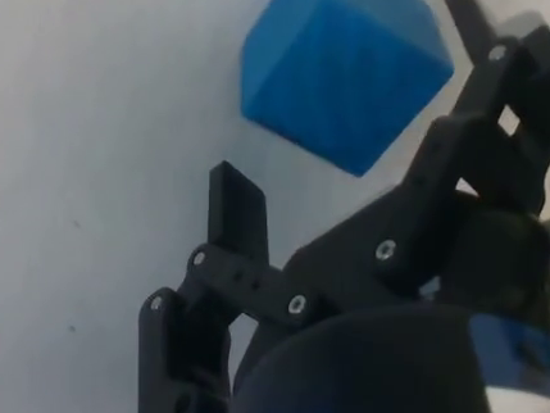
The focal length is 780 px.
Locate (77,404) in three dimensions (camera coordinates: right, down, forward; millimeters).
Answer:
(-107, 107, 421)

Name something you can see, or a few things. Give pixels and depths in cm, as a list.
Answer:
- blue cube (342, 73): 23.9 cm

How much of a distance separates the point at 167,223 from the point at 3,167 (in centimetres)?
7.3

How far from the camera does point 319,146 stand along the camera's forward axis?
0.255 metres

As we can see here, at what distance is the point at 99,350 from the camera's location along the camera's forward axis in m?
0.394

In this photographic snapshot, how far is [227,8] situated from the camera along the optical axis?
28.0 centimetres

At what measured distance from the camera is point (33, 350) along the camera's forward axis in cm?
39.3

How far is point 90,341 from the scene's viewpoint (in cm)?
38.9

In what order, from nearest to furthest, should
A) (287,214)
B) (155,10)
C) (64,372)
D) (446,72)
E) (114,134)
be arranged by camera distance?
(446,72) < (155,10) < (114,134) < (287,214) < (64,372)

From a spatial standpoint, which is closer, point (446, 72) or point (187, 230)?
point (446, 72)

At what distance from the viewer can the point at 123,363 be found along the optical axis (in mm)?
400

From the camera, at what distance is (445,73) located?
0.241 meters

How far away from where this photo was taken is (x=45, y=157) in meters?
0.320

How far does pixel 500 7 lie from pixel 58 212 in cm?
19.8

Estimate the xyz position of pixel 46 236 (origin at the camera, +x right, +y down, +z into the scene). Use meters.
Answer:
(-0.102, 0.013, 0.346)

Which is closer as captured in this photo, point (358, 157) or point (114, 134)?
point (358, 157)

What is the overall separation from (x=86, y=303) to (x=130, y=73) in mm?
129

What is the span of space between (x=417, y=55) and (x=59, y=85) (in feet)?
0.461
